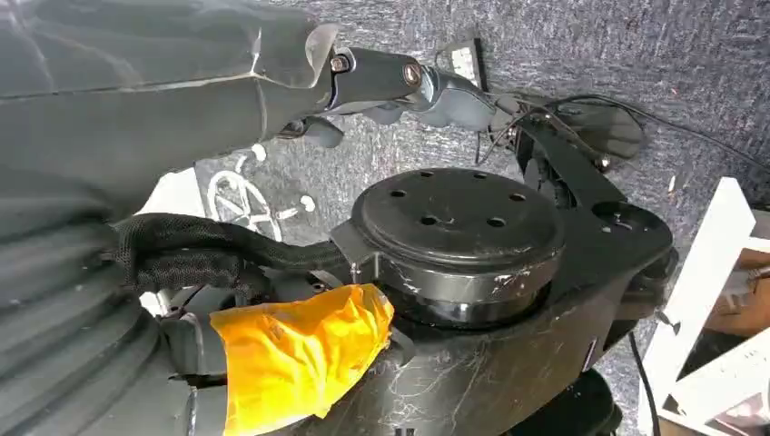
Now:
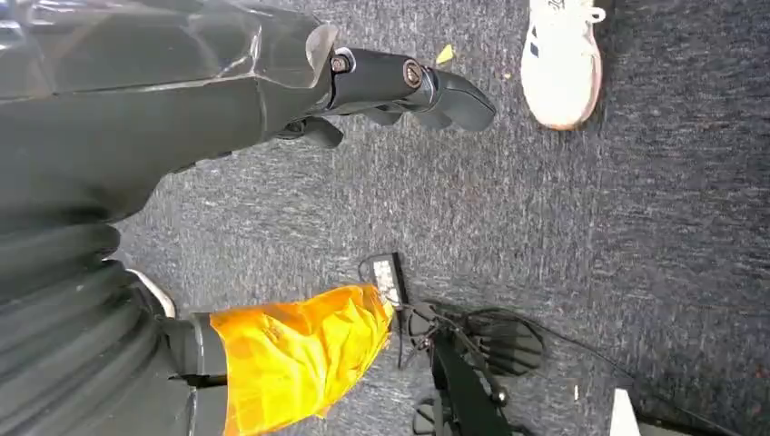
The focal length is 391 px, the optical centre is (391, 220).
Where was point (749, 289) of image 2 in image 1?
out of view
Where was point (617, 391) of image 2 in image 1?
[724, 180]
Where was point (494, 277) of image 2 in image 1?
[595, 58]
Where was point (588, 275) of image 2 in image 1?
[724, 43]
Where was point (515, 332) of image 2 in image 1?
[611, 120]
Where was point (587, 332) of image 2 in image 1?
[702, 116]
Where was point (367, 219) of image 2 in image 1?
[445, 1]
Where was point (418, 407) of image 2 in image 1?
hidden
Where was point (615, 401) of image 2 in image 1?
[717, 190]
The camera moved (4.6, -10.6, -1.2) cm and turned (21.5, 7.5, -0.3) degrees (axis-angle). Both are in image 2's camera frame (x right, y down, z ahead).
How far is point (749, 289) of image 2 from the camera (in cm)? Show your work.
Same point in image 1: out of view, so can't triangulate
Depth: about 51.8 cm
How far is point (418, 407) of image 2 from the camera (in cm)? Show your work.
Same point in image 1: hidden, so can't triangulate
Depth: about 76.5 cm
